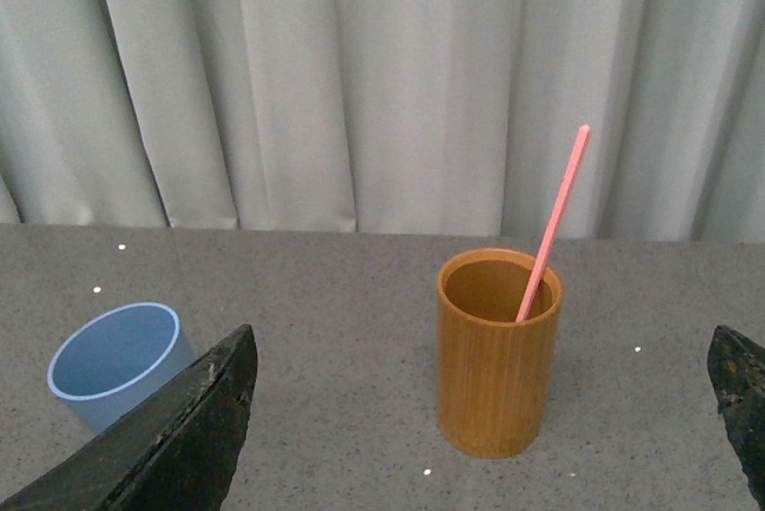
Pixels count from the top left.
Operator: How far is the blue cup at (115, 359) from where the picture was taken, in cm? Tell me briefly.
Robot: Its depth is about 37.8 cm.
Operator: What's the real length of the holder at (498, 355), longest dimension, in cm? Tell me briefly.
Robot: I'd say 14.8 cm.
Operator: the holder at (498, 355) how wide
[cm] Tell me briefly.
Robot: Something like 7.6 cm.
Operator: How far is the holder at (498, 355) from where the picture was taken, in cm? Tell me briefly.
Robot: About 34.3 cm.
